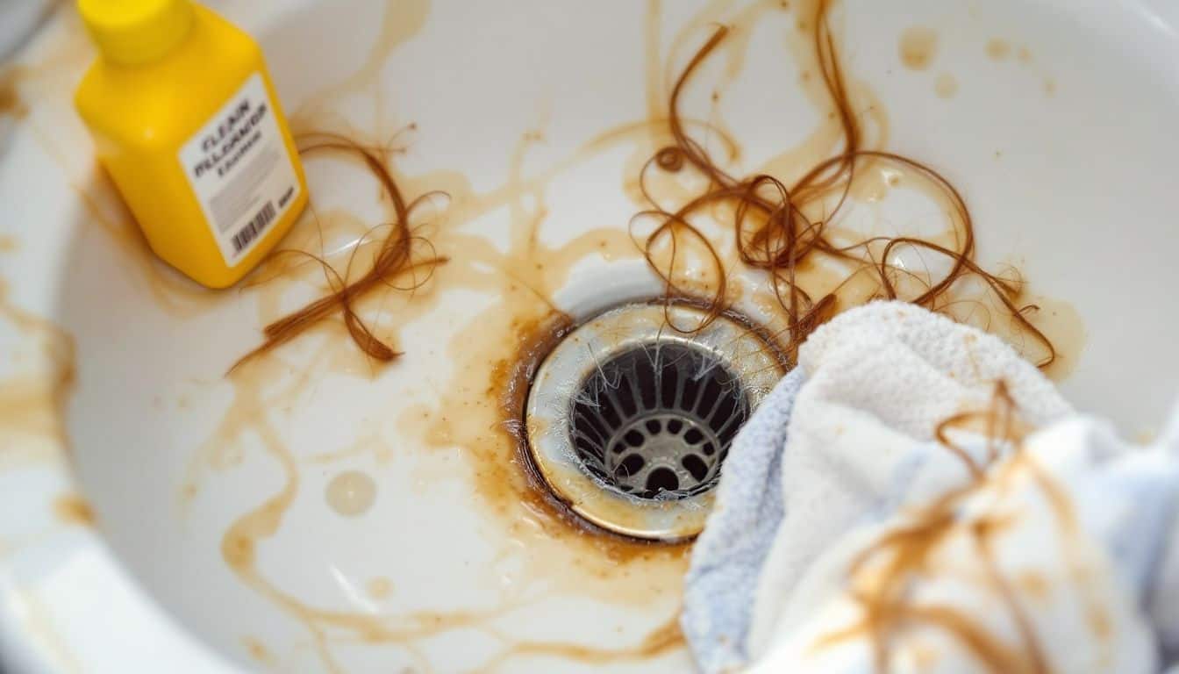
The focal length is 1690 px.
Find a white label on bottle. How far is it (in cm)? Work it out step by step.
Position in the image: (242, 170)
Edges: (232, 264), (253, 74)
Apparent span = √((253 − 232)² + (264 − 74)²) = 191 px
Physical span ≈ 4.7 cm
Depth = focal length × physical span / apparent span = 1690 × 4.7 / 191 = 41.6 cm
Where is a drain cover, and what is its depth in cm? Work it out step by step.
Position in the image: (646, 416)
Edges: (561, 498), (740, 324)
Apparent span = √((740 − 561)² + (498 − 324)²) = 250 px
Physical span ≈ 6.8 cm
Depth = focal length × physical span / apparent span = 1690 × 6.8 / 250 = 46.0 cm
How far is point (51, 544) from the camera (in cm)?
35.2
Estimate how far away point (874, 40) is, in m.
0.46
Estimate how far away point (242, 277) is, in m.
0.44
